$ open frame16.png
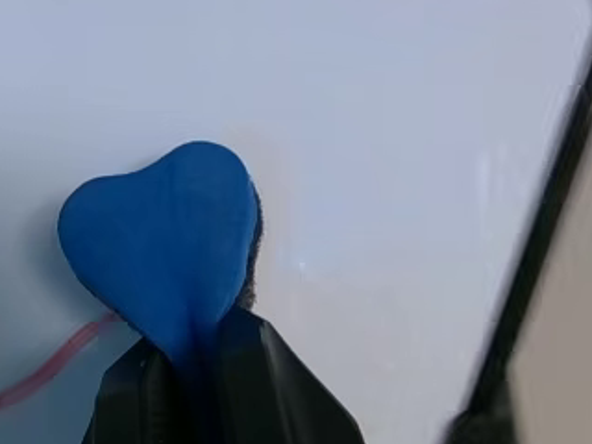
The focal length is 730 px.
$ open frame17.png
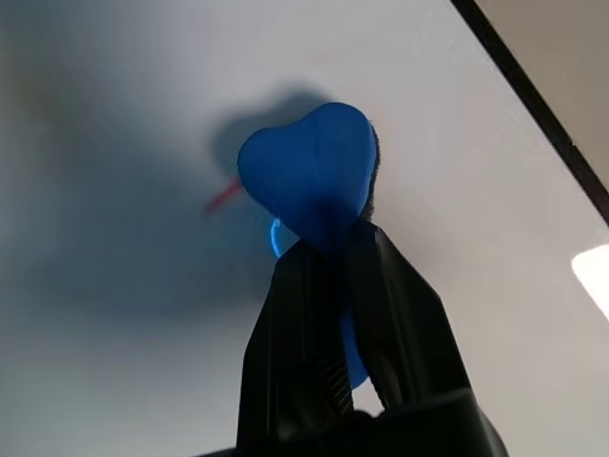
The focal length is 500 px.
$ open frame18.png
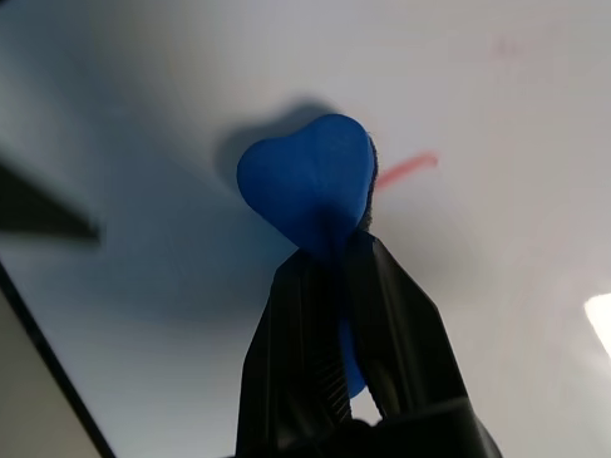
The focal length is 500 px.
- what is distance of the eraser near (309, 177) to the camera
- Roughly 13.0 cm
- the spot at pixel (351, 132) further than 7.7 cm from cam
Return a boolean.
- True
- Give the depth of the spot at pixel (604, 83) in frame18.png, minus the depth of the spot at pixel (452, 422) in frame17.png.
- 7.5 cm
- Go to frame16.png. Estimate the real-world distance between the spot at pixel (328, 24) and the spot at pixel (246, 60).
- Roughly 1.8 cm
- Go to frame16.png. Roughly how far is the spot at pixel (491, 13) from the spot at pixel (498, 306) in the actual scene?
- Roughly 5.8 cm
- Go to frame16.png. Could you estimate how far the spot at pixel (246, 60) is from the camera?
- Roughly 15.8 cm
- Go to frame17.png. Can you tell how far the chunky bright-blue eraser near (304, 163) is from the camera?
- Roughly 12.8 cm
